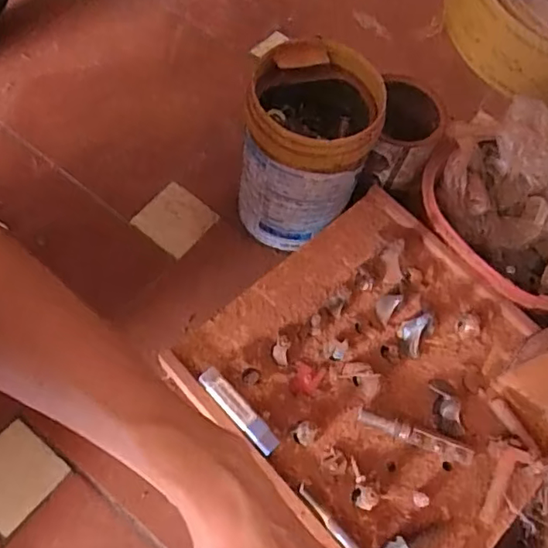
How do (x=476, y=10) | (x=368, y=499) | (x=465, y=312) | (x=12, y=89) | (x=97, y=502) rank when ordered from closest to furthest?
(x=368, y=499) → (x=97, y=502) → (x=465, y=312) → (x=12, y=89) → (x=476, y=10)

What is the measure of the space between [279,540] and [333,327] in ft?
0.902

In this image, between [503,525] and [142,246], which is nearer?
[503,525]

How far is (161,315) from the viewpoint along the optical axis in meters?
0.583

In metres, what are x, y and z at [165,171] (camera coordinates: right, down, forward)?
(-0.131, -0.124, 0.656)

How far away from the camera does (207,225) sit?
0.633 m

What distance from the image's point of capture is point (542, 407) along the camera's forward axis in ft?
1.686

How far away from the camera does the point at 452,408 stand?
1.634 ft

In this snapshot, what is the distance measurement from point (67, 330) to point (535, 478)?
41.6cm

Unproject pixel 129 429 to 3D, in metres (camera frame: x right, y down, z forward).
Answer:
(-0.076, 0.082, 0.287)

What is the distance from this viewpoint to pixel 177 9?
777 millimetres

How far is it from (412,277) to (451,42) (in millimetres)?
464

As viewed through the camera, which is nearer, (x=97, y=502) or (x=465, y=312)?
(x=97, y=502)

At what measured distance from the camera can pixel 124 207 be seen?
24.76 inches

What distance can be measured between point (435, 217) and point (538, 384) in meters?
0.198

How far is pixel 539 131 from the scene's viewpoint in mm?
611

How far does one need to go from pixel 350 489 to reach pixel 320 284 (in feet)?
0.647

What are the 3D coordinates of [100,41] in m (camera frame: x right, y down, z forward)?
(-0.242, -0.323, 0.755)

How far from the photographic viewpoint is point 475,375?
528 millimetres

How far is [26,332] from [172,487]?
11.2 cm

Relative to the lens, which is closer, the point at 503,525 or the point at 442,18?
the point at 503,525

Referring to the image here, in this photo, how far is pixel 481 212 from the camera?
0.628m

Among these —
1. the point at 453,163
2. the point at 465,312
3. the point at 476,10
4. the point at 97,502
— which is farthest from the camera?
the point at 476,10
